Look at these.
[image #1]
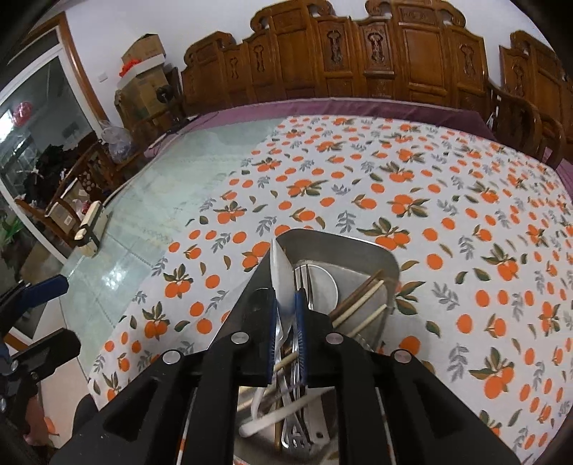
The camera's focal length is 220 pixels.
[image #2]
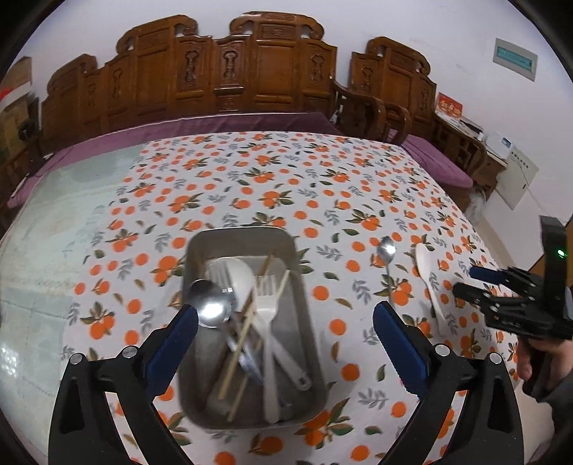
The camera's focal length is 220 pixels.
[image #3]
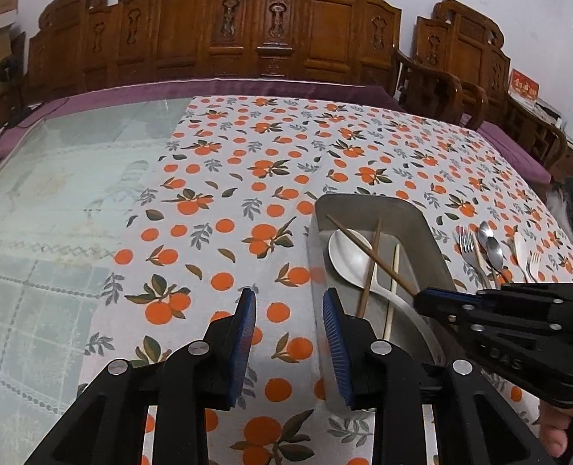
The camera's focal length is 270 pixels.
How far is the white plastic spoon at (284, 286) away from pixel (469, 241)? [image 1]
Approx. 25.3 cm.
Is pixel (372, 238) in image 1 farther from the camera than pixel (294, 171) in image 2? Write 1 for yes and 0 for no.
0
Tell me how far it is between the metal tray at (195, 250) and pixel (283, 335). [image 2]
Approx. 13.8 cm.
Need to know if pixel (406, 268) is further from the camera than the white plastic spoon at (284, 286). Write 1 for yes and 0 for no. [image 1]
1
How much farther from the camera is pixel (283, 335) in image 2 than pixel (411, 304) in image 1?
3.7 cm.
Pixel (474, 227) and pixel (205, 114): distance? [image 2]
Approx. 211.4 cm.
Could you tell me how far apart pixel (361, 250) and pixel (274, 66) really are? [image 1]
Approx. 135.2 cm.
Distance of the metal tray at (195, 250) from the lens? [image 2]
Approx. 24.1 cm.
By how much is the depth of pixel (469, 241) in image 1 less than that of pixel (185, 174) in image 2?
20.1 cm.
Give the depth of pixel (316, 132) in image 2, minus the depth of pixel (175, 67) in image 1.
-40.6 cm.
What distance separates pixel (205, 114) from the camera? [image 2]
Approx. 100.7 cm.
